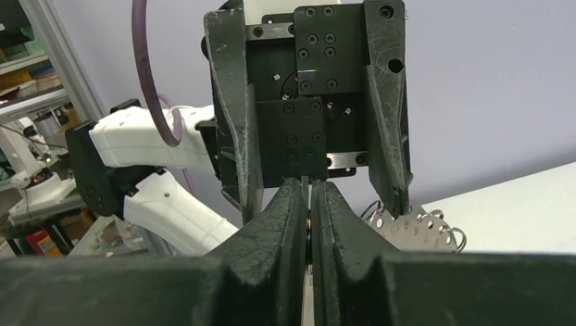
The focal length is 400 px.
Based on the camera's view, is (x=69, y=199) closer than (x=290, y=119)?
No

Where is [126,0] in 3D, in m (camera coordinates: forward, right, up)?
(0.617, -0.246, 0.249)

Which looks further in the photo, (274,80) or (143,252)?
(143,252)

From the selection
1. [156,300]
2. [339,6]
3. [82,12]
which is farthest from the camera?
[82,12]

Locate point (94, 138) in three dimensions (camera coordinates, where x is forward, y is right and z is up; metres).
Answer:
(0.465, -0.215, 0.028)

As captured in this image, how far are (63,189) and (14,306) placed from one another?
1.462 metres

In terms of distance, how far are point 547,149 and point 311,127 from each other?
2.293 feet

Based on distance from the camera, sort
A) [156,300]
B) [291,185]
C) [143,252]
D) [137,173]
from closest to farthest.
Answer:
[156,300]
[291,185]
[137,173]
[143,252]

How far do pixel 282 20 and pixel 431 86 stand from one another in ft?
1.681

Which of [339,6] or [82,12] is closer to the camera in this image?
[339,6]

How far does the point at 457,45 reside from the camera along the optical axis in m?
0.643

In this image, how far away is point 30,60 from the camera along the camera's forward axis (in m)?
2.911

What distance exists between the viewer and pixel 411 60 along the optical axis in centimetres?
65.4

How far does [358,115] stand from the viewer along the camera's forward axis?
0.231m

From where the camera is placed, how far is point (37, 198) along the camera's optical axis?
132.3 centimetres

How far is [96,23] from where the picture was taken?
63.4 centimetres

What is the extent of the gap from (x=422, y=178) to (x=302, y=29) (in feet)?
1.970

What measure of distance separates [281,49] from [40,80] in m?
3.431

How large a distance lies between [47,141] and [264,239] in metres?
0.968

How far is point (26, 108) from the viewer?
82.5cm

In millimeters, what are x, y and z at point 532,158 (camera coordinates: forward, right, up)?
(737, 472, 7)

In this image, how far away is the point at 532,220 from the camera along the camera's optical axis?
2.051ft

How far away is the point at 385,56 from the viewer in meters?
0.199
